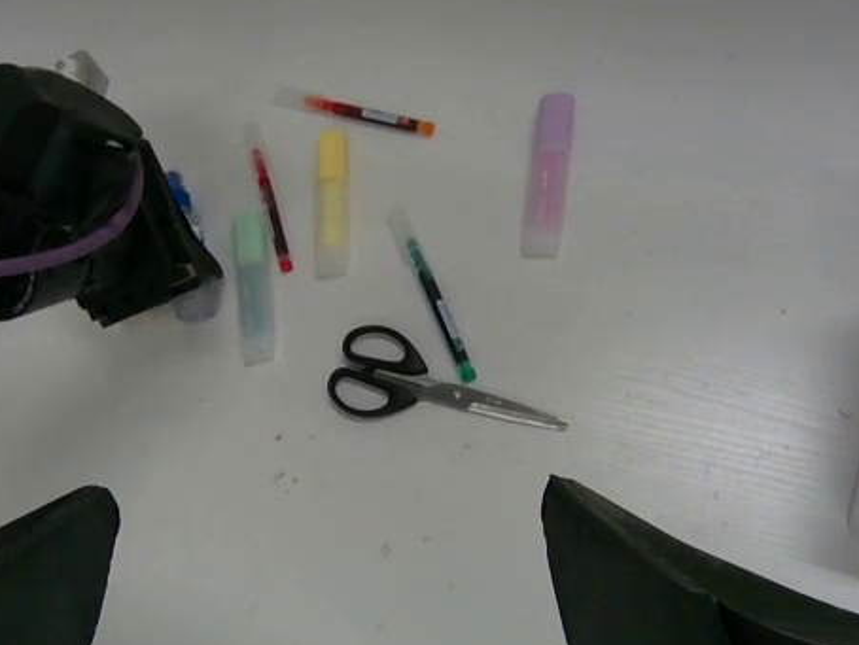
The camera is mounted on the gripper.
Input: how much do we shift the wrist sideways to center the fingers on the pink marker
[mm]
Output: right by 143 mm
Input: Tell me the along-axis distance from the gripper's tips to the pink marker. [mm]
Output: 387 mm
